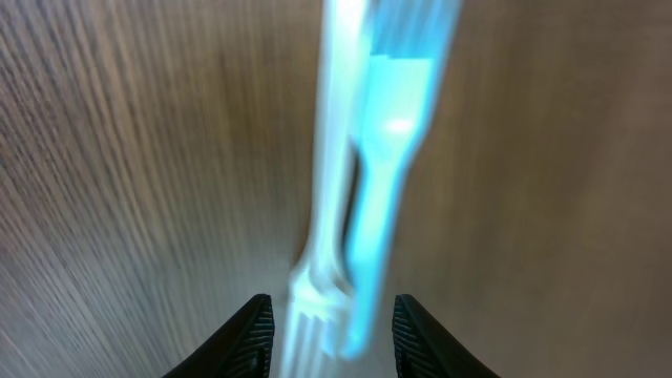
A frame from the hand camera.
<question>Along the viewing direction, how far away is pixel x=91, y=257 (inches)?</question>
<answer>4.7 inches.</answer>
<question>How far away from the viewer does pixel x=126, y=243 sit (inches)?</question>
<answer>4.7 inches.</answer>
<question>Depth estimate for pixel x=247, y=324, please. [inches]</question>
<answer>2.9 inches.</answer>
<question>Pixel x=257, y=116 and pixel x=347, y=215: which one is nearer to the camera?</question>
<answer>Pixel x=257, y=116.</answer>
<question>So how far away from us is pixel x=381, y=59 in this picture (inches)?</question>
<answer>4.2 inches.</answer>
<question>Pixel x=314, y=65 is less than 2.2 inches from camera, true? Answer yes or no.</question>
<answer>No.</answer>
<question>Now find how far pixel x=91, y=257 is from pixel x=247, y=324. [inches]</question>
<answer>3.3 inches.</answer>
